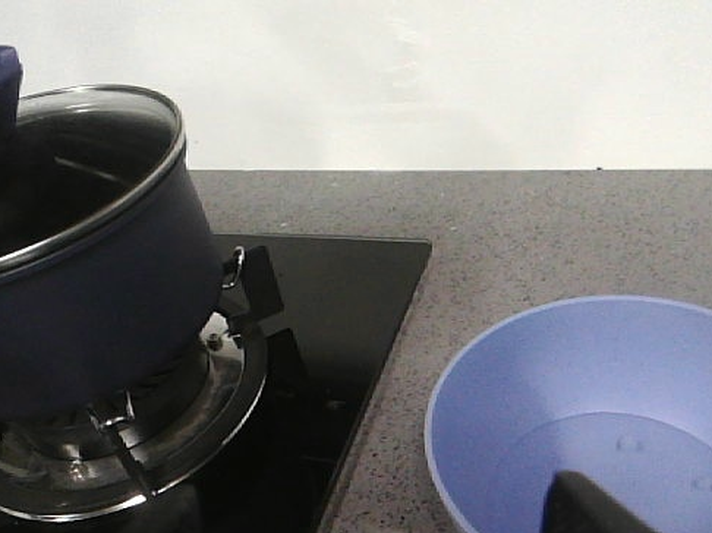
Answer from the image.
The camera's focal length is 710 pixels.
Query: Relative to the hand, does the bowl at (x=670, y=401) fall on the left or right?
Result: Right.
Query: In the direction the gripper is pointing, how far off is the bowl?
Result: 7.6 in.
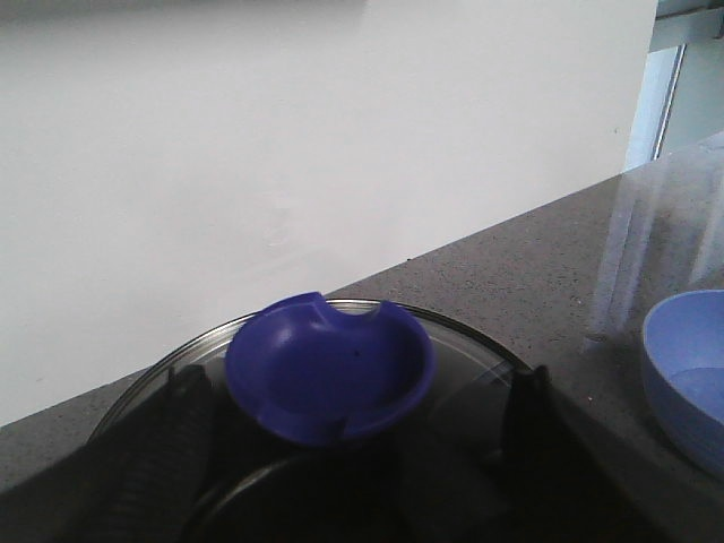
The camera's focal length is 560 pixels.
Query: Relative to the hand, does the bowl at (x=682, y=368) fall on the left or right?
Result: Right.
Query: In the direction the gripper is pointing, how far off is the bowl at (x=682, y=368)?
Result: 8.7 in.
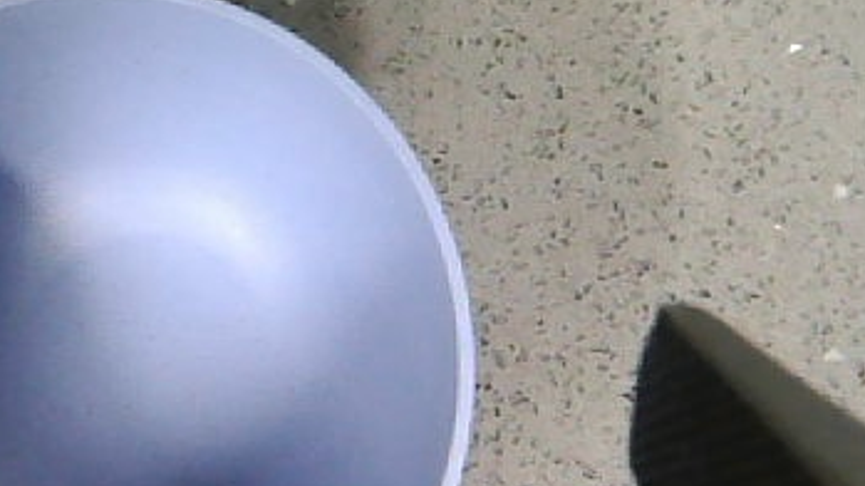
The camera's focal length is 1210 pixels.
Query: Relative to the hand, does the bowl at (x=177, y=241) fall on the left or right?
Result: Left.
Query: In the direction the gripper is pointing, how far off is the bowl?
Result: 6.6 in.
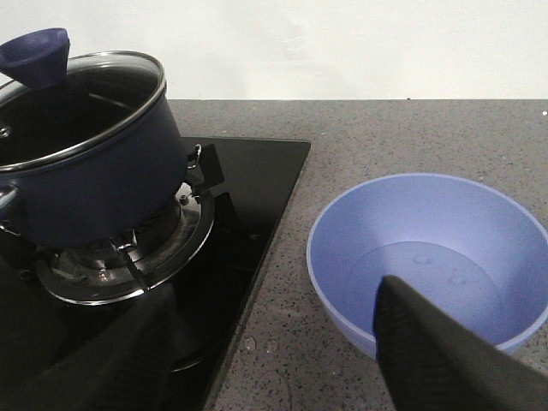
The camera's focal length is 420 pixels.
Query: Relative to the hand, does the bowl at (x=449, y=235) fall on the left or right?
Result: Right.
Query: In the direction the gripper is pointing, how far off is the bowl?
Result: 7.6 in.
